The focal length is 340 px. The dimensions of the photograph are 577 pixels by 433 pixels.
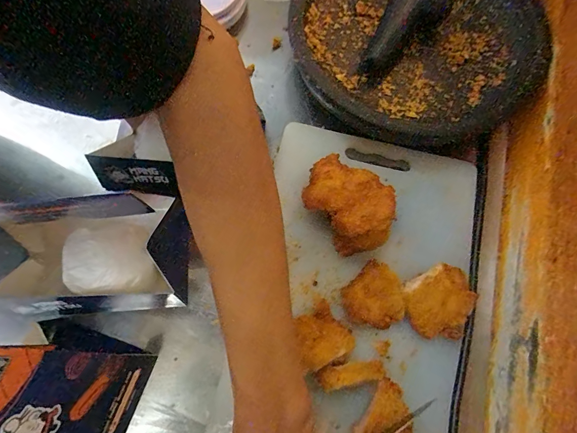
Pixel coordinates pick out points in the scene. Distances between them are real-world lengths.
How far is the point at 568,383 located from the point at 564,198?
159mm

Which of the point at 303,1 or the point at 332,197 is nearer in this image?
the point at 332,197

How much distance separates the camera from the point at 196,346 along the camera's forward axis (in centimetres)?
34.7

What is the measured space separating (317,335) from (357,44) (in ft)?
1.118

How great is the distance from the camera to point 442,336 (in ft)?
1.106

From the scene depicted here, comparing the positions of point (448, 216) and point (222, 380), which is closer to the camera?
point (222, 380)

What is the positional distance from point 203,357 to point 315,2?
0.423 metres

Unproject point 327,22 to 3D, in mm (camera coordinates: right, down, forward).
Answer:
(47, -239, 420)

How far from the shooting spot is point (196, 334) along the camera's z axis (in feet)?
1.146

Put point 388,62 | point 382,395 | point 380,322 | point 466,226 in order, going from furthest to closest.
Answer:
point 388,62, point 466,226, point 380,322, point 382,395

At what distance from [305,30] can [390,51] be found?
4.22 inches

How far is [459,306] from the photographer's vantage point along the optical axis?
13.01 inches

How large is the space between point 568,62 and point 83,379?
0.546m

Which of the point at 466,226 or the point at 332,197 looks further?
the point at 466,226

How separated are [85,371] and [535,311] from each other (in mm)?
383

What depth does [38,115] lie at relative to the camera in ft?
1.670

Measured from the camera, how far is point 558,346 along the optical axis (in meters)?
0.277

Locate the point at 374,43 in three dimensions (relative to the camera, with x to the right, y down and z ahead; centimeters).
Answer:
(10.6, -21.3, 42.2)

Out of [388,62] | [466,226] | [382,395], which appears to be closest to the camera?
[382,395]

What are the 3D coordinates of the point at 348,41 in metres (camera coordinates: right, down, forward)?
(0.073, -0.214, 0.419)

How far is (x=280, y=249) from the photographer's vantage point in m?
0.232

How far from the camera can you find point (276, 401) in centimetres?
22.0

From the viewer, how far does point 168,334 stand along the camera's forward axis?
0.346 m
